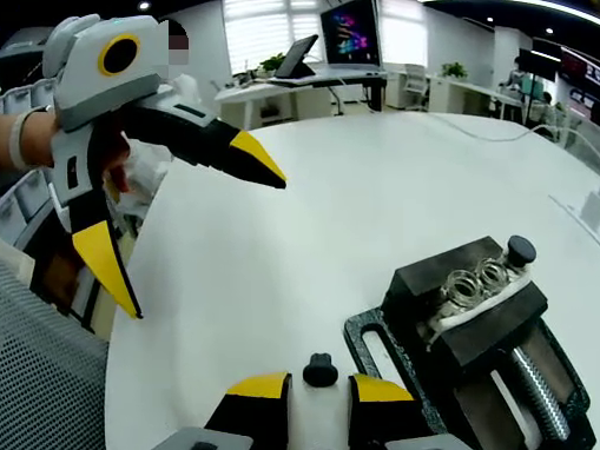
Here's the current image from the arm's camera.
[request] The vials at (474, 282) and the spot at (176, 225): which of them is farther from the lens?
[reply] the spot at (176, 225)
[request] How much distance separates the camera from the spot at (140, 216)?
[reply] 71.1 centimeters
[request] distance from camera to the vise at (480, 322)?
[reply] 8.4 centimeters
[request] I'm wondering how far the vise at (480, 322) is from the vials at (474, 282).
[reply] 2.0 centimeters
[request] How far off is the spot at (348, 264) from whoever took this picture?
[reply] 18.2 centimeters
[request] which one is more distant the spot at (156, 182) or the spot at (228, 84)
[reply] the spot at (228, 84)
[request] Camera distance of the spot at (290, 238)?
[reply] 21.4 centimeters
[request] How far does the spot at (483, 345) lie from the point of view of this shot?
[reply] 7.6 centimeters
